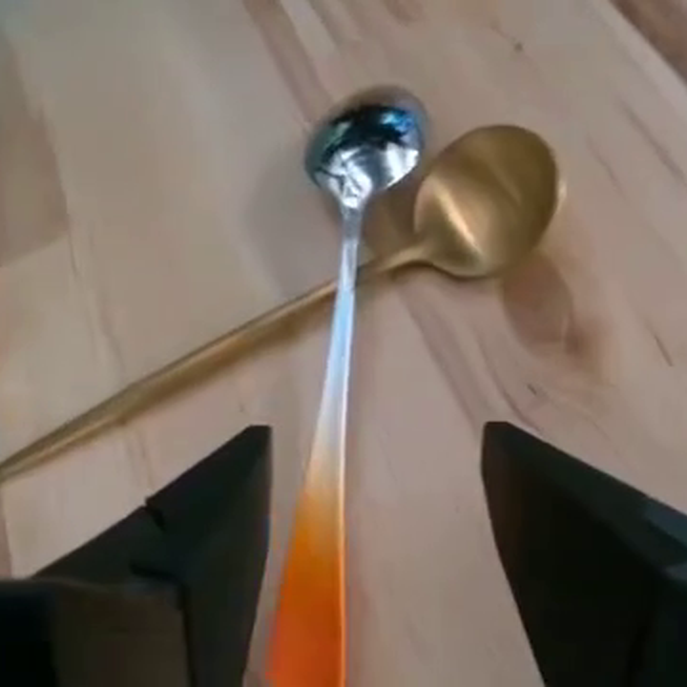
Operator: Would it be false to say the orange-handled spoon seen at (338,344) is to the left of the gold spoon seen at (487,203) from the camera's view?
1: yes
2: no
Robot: 2: no
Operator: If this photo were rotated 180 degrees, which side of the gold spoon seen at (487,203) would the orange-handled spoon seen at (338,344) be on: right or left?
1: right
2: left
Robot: 1: right
